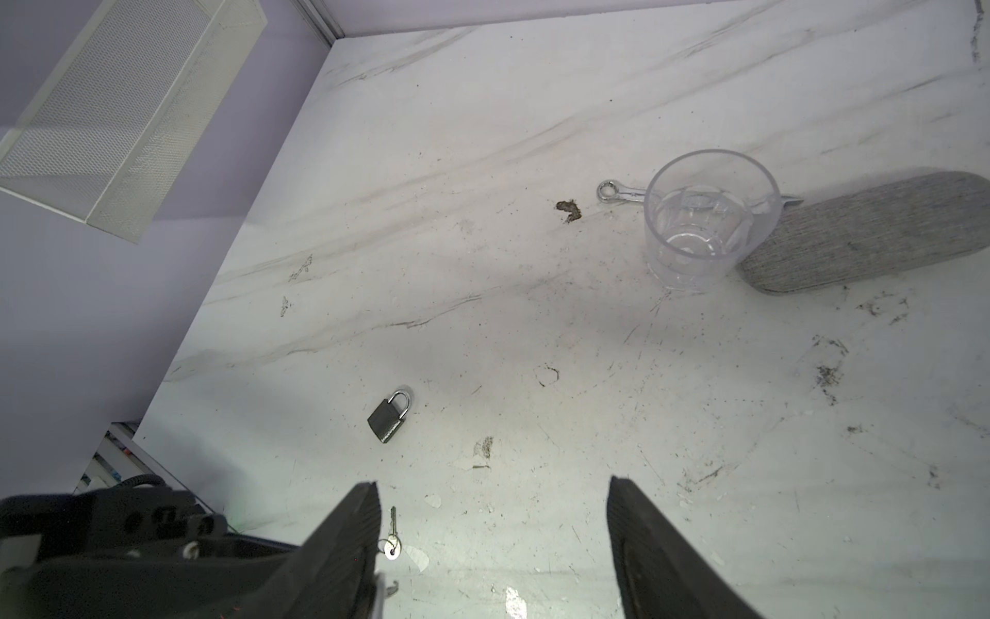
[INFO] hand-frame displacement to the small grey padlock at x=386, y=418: 0.10 m left; 0.18 m down; 0.21 m forward.
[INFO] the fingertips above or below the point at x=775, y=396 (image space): Below.
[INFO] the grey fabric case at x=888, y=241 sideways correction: 0.29 m right.
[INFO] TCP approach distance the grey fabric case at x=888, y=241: 0.17 m.
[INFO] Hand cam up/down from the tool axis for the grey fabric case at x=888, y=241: Up.
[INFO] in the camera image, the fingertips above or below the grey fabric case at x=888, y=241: Below.
